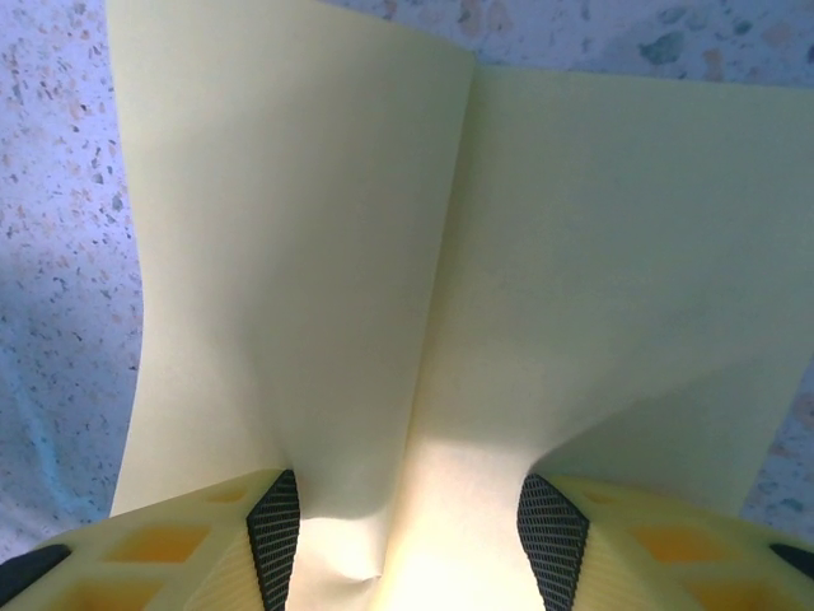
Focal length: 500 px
Q1. teleop check: sideways distance from claw to the paper at (293, 127) (centimeters)? Round it. Tell me briefly.
A1. Should be 2 cm left.

Q2. What distance along the pointing axis separates the jaws from the paper at (293, 127) (centimeters)? Round it. Tell me briefly.
A2. 2 cm ahead.

Q3. In this camera frame, is the paper at (293, 127) above or below where the gripper is pointing, i.e. should it move up or down? Tell me briefly.
A3. Needs to go up.

